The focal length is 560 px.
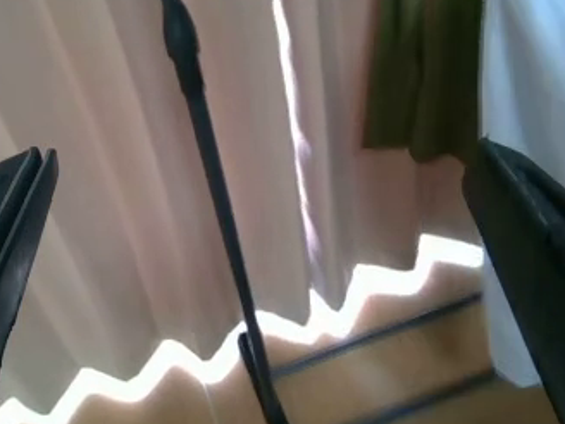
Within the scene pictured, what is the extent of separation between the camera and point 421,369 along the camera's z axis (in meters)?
1.155

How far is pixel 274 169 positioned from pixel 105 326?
0.432 meters

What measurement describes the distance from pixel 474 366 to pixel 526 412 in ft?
0.378

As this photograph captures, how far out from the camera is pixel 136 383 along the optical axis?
46.78 inches

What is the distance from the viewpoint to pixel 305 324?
4.093ft

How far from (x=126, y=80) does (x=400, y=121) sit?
1.420ft

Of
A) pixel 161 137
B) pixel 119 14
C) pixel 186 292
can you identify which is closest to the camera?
pixel 119 14

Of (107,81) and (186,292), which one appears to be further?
(186,292)

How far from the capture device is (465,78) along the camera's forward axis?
0.816 m

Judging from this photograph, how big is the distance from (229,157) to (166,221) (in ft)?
0.492

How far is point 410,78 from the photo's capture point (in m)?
0.847

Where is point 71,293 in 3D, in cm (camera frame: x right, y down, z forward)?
(-36.8, 14.3, 95.8)

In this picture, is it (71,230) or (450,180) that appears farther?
(450,180)

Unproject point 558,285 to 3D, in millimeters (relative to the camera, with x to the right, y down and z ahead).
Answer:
(56, 15, 123)

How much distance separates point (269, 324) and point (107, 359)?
1.158 feet

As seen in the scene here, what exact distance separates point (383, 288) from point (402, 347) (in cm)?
14.4

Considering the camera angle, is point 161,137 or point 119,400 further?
point 119,400

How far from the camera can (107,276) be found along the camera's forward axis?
979mm

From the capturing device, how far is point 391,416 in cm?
109.8

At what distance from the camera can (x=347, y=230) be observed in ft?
3.720

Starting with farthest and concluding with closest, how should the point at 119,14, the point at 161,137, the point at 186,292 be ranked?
the point at 186,292, the point at 161,137, the point at 119,14

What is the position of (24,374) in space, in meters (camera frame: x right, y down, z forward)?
(-0.504, 0.320, 1.067)

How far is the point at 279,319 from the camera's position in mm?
1260
